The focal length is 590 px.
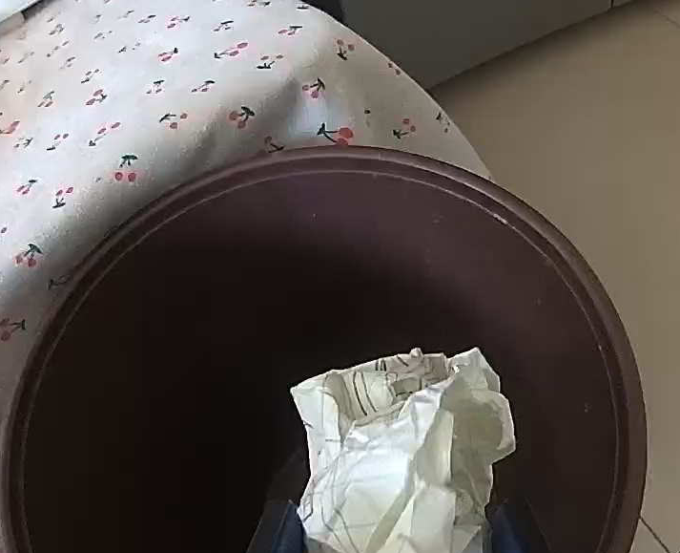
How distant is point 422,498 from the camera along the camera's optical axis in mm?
96

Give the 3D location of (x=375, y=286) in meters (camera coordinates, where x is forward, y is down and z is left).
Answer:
(0.312, 0.005, -0.019)

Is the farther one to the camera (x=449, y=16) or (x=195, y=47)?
(x=449, y=16)

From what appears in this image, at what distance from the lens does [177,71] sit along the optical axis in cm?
28.9

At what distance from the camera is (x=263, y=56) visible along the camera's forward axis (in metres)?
0.278

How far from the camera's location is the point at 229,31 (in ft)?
0.997

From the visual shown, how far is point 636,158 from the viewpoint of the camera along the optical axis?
1.950ft

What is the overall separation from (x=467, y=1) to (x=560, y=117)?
17.8 cm

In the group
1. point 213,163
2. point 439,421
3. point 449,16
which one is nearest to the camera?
point 439,421

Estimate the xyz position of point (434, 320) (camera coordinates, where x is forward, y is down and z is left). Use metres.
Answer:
(0.306, 0.023, -0.050)

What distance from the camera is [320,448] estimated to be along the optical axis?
5.05 inches

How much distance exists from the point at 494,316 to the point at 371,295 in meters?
0.074

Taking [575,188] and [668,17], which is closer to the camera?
[575,188]

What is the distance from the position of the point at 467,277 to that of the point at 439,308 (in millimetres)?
34

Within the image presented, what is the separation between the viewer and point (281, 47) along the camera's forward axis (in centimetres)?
28.2

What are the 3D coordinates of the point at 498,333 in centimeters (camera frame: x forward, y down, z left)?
(27.1, 2.6, -7.5)

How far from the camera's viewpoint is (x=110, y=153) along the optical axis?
0.254 metres

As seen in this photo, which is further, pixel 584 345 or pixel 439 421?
pixel 584 345

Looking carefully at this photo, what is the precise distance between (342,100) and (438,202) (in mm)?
77

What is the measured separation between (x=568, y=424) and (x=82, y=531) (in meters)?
0.219

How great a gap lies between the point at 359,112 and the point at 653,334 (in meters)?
0.358

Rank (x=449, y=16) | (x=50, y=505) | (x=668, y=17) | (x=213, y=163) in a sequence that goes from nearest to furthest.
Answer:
(x=50, y=505)
(x=213, y=163)
(x=449, y=16)
(x=668, y=17)

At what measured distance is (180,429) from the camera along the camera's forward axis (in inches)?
12.70
